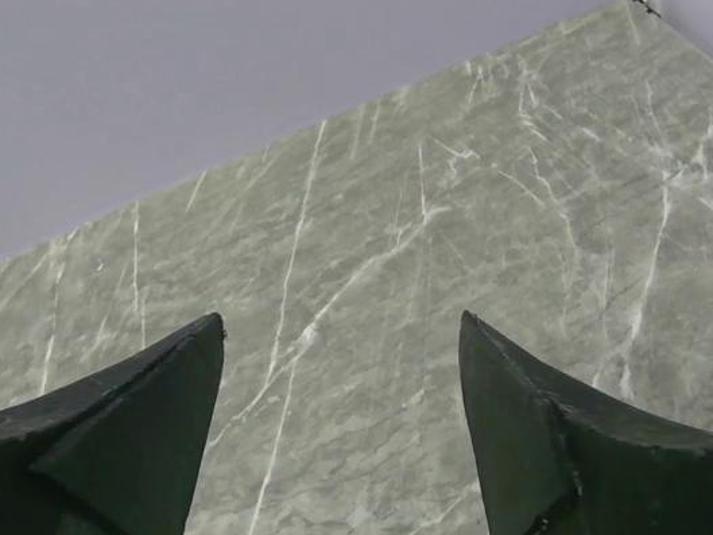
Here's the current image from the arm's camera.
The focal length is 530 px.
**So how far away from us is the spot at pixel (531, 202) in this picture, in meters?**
about 0.402m

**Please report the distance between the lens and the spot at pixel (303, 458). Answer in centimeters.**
about 34.2cm

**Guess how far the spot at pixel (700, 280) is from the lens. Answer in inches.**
about 12.5in

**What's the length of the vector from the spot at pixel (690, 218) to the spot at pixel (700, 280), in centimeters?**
about 5.0cm

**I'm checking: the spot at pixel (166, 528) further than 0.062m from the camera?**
yes

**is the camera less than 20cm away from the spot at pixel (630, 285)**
no

